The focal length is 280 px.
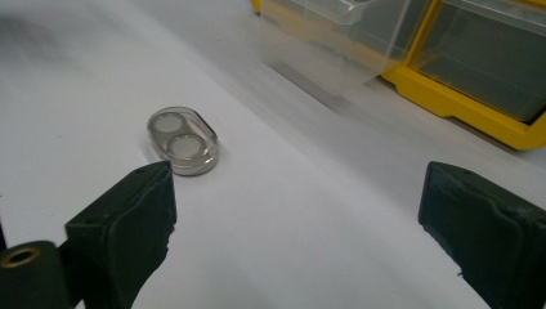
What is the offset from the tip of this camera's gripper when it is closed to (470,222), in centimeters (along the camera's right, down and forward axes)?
(4.4, 1.1, -3.9)

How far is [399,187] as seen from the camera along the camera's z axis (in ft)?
0.690

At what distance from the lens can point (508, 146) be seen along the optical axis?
10.13 inches

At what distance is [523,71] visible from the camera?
0.225 m

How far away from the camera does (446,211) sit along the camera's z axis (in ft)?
0.270

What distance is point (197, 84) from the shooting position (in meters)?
0.281

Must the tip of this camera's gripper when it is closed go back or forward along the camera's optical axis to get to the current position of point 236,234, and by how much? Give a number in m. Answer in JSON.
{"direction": "forward", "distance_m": 0.059}

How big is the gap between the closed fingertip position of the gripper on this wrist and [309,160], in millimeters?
110

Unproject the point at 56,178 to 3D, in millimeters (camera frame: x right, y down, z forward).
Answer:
(-147, 16, 188)

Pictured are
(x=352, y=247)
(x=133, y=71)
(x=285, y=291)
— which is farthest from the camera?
(x=133, y=71)

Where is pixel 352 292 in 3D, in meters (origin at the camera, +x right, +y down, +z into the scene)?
(0.044, 0.077, 0.154)

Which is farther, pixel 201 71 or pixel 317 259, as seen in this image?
pixel 201 71

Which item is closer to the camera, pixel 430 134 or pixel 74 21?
pixel 430 134

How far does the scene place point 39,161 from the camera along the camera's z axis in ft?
0.645

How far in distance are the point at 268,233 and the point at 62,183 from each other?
0.464 ft

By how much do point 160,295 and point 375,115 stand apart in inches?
9.08

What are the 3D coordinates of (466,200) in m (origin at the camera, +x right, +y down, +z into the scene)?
(0.052, 0.012, 0.075)

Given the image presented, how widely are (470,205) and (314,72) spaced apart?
0.208 m

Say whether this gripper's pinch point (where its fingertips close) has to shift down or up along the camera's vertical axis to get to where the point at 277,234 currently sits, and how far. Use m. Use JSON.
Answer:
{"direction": "down", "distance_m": 0.044}

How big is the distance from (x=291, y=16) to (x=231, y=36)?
142 millimetres

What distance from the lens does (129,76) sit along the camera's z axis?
0.920 feet

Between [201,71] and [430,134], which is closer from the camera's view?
[430,134]

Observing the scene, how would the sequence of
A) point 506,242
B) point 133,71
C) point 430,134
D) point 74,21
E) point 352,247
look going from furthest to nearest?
point 74,21 > point 133,71 > point 430,134 > point 352,247 > point 506,242

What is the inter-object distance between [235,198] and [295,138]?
0.258ft

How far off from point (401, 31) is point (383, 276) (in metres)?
0.208

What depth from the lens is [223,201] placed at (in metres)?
0.187

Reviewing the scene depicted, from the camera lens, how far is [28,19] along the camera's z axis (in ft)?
1.131
